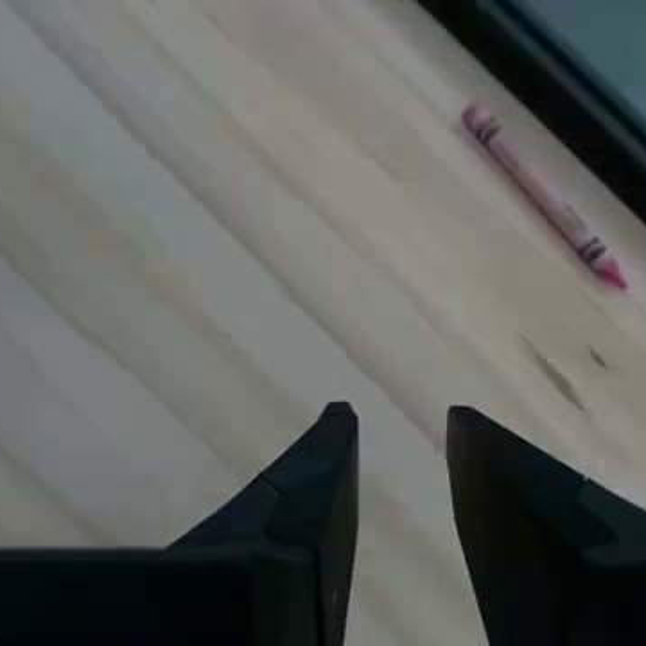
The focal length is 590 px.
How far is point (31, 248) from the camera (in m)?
0.17
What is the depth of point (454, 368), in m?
0.19
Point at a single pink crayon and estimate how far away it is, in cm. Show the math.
Location: (544, 194)
Edges: (467, 106), (626, 288)
Apparent size = √((626 − 467)² + (288 − 106)²) = 242 px
Actual size ≈ 9.2 cm
Distance from the camera = focal length × actual size ÷ apparent size = 590 × 9.2 ÷ 242 = 22.4 cm
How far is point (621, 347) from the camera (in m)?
0.21
